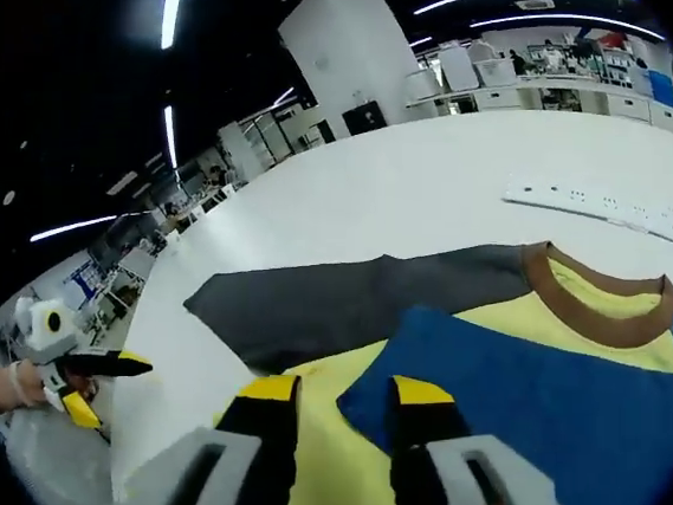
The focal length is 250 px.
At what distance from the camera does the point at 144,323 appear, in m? Somewhere near 0.398 m.
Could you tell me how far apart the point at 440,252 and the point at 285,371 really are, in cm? About 16.1 cm.
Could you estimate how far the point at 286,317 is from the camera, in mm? Somewhere near 222 mm.
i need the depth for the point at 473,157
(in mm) The point at 473,157 sits about 347 mm away.
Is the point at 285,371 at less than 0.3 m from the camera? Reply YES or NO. YES.
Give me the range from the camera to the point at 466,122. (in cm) 57.4 cm from the camera.
